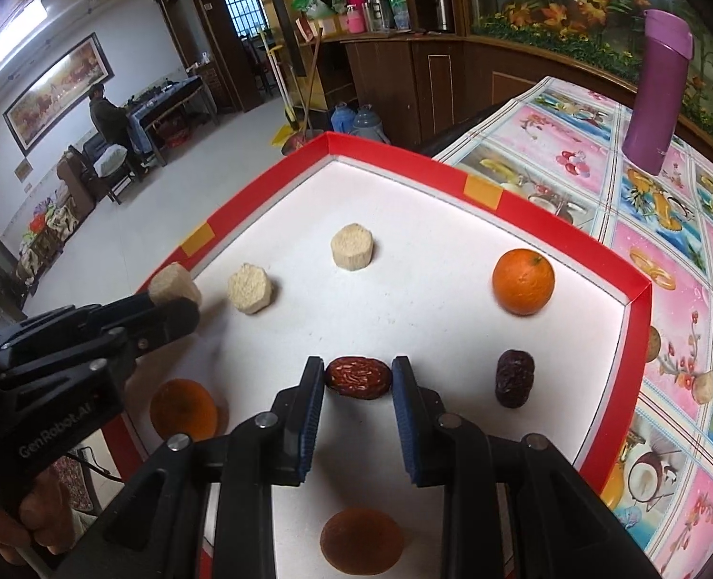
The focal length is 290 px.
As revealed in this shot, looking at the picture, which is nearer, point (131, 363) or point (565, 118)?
point (131, 363)

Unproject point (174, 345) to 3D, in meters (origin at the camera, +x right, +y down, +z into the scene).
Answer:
(-0.116, 0.035, 0.158)

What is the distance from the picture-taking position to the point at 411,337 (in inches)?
5.52

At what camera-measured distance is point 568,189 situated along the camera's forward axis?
0.643 feet

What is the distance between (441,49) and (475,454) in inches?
56.48

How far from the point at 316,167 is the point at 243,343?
0.502 feet

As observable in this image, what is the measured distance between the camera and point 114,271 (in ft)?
5.326

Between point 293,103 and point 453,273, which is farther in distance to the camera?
point 293,103

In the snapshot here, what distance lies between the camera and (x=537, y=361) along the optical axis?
4.84 inches

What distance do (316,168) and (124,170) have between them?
3688 millimetres

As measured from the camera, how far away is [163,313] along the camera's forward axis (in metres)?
0.117

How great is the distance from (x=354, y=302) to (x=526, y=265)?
89mm

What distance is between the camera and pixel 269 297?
0.157 metres

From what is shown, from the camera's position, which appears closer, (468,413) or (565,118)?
(468,413)

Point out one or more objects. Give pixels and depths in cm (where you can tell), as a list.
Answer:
- purple flask [657,91]
- orange [524,282]: 11.9 cm
- dried apricot [362,541]: 7.3 cm
- red tray [637,308]
- patterned cloth [555,136]: 23.9 cm
- dark date [515,378]: 10.8 cm

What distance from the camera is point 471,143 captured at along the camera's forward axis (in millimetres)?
232

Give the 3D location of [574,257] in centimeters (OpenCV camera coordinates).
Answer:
(13.1, -2.0, 14.0)

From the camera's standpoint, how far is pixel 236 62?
7.876 feet
